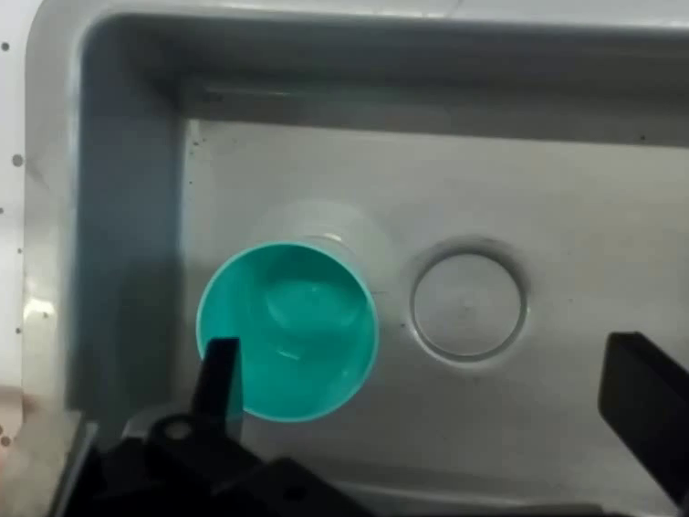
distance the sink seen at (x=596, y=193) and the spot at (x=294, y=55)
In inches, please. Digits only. 4.3
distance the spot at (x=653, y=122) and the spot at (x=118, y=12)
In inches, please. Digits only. 6.6
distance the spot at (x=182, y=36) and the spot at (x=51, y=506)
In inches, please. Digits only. 5.4
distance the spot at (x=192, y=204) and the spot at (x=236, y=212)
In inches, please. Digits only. 0.6
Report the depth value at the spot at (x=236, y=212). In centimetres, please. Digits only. 23.6
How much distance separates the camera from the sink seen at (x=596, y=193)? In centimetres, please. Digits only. 22.9
